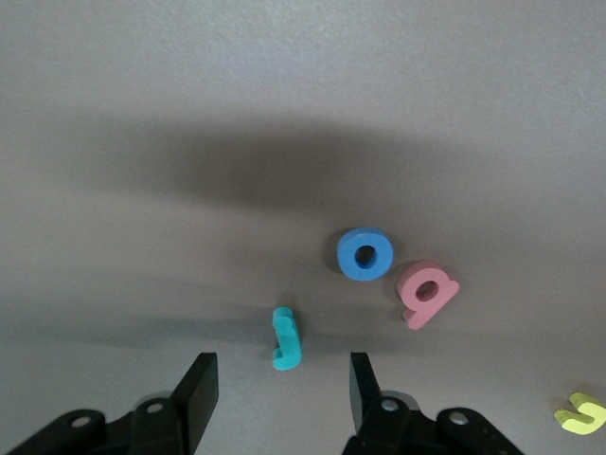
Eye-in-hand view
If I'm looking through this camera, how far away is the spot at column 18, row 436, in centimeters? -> 19.9 centimeters
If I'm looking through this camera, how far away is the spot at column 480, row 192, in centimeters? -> 16.4 centimeters
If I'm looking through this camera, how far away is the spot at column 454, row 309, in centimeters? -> 18.7 centimeters
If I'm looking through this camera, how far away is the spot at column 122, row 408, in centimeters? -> 19.7 centimeters
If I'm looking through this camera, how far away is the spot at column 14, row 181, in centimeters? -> 14.9 centimeters
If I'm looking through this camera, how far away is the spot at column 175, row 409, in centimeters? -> 11.3 centimeters
